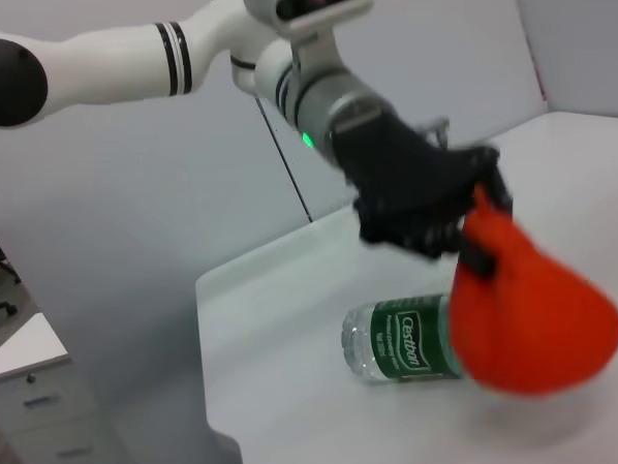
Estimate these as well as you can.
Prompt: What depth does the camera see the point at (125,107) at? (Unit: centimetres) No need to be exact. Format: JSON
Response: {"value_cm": 81}

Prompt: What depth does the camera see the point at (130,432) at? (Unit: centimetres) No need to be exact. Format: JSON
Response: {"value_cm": 95}

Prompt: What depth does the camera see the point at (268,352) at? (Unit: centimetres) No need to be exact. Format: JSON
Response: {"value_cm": 61}

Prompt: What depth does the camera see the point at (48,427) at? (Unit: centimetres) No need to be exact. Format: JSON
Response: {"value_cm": 156}

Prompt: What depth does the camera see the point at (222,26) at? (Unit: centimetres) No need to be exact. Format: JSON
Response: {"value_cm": 52}

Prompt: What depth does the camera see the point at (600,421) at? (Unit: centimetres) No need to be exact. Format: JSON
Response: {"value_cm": 37}

